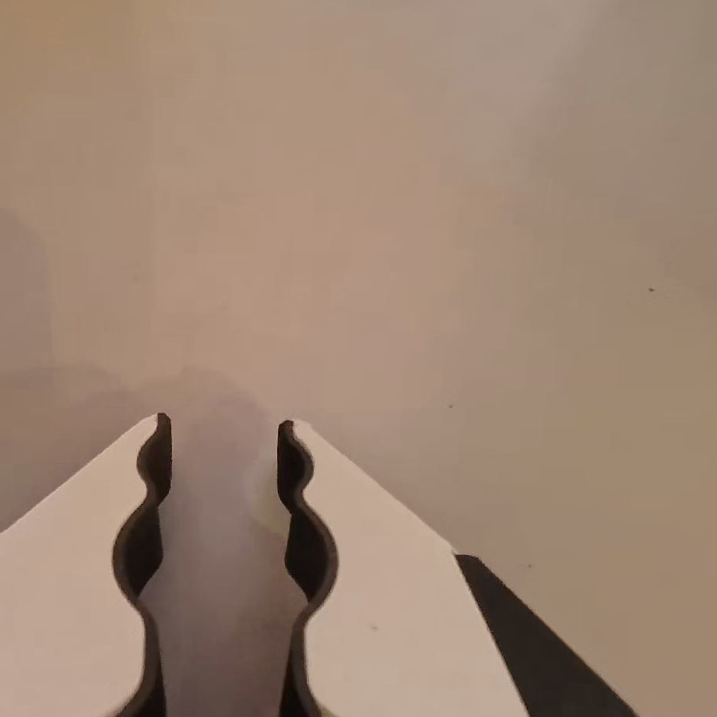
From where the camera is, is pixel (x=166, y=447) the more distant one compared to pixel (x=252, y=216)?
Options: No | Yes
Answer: No
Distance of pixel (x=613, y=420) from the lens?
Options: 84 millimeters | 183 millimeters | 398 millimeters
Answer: 183 millimeters
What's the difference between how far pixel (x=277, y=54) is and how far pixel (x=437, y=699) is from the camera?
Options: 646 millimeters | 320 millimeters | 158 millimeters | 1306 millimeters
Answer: 158 millimeters
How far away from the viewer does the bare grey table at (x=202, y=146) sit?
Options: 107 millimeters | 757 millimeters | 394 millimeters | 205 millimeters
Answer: 205 millimeters
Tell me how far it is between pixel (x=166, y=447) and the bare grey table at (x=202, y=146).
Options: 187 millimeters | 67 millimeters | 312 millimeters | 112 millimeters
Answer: 112 millimeters
